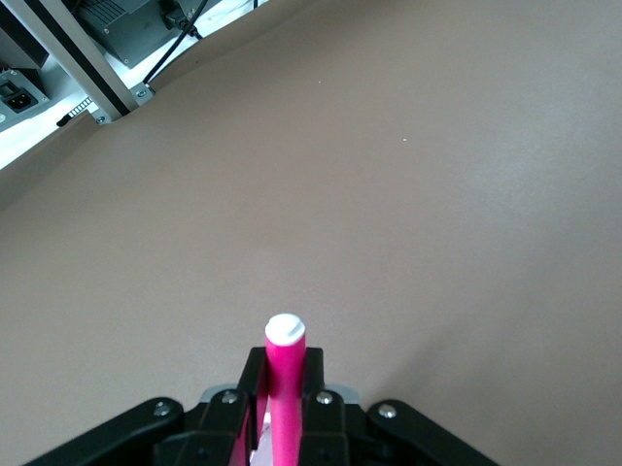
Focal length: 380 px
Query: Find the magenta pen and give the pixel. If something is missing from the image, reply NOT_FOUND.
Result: (284, 388)
